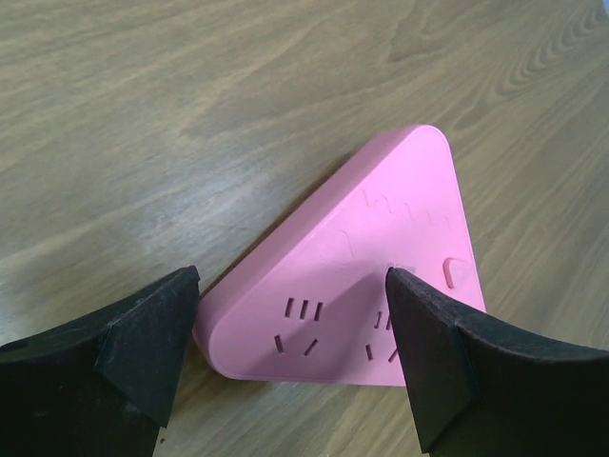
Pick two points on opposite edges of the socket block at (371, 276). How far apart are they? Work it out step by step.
True size ≈ 11.7 cm
Opposite edges: (260, 380), (460, 194)
Size in the image = √((460 - 260)² + (380 - 194)²) = 273 px
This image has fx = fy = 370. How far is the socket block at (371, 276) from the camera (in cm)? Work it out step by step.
Depth = focal length × true size / size in the image = 370 × 11.7 / 273 = 15.9 cm
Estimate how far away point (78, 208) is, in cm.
13.9
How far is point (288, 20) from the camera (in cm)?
19.1
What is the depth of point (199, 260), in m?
0.158
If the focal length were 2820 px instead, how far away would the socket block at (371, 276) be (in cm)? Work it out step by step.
Depth = focal length × true size / size in the image = 2820 × 11.7 / 273 = 120.9 cm
